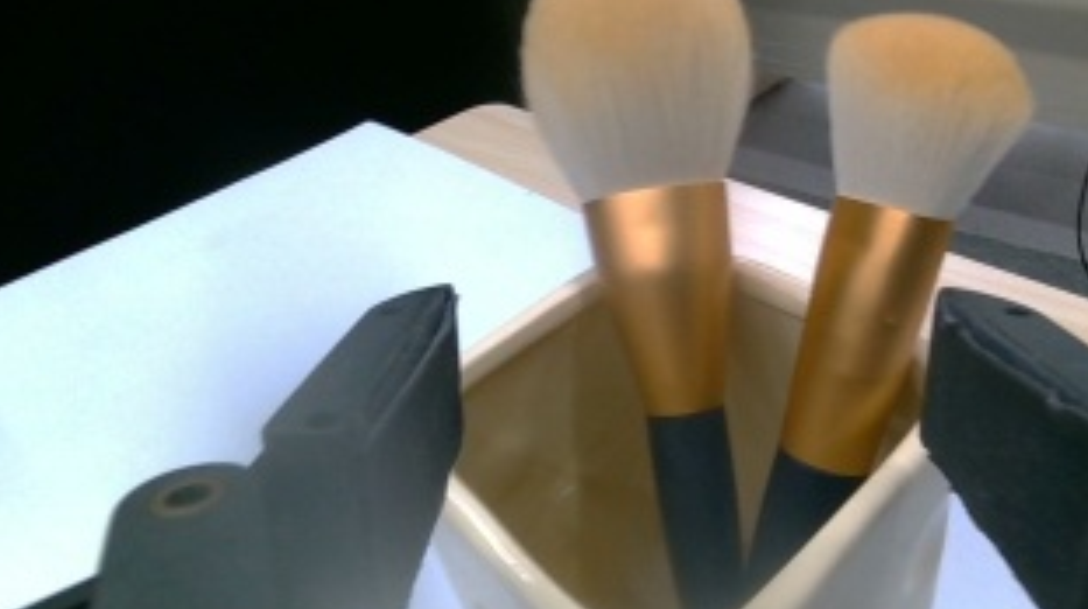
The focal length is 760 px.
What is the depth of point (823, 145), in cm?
179.9
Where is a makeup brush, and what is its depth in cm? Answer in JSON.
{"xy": [928, 85], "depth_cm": 11.4}
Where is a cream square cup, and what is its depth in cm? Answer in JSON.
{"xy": [547, 530], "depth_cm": 18.3}
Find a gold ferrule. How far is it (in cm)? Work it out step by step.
Position in the image: (659, 229)
Edges: (654, 192), (685, 410)
Span in pixels = √((685 − 654)² + (410 − 192)²) = 220 px
Real span ≈ 4.3 cm
Depth = focal length × real span ÷ span in pixels = 760 × 4.3 ÷ 220 = 14.9 cm
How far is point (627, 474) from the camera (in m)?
0.19
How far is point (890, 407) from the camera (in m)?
0.13
